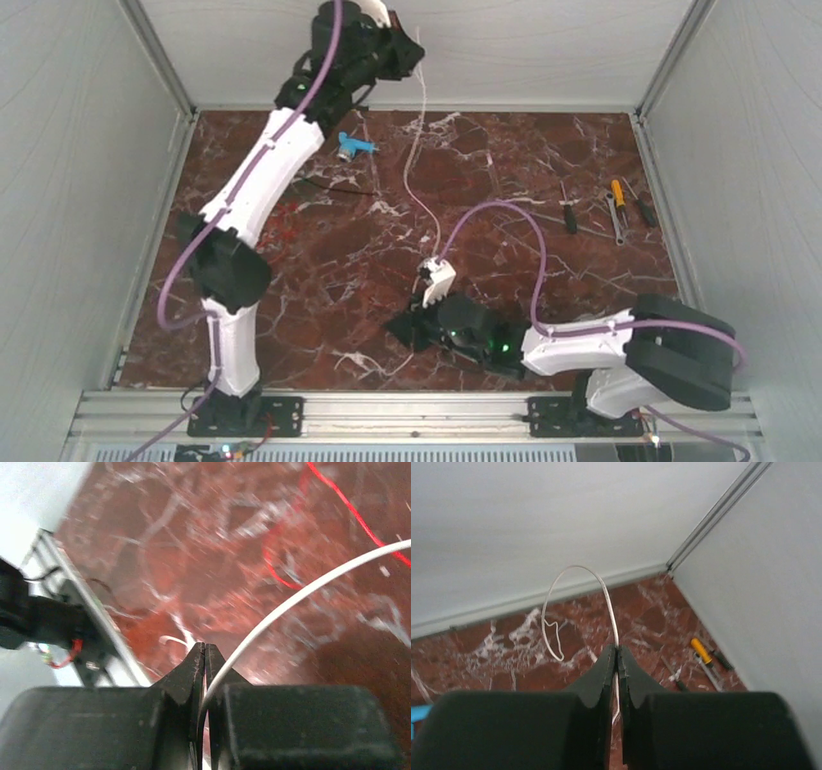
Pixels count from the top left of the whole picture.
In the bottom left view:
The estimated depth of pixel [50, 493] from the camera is 51.6 cm.
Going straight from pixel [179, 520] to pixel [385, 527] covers 21.5 cm.
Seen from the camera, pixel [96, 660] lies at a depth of 32.7 cm.
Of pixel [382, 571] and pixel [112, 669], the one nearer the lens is pixel [382, 571].
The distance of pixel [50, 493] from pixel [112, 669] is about 43.1 cm.
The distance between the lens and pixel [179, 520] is 30.9 cm.
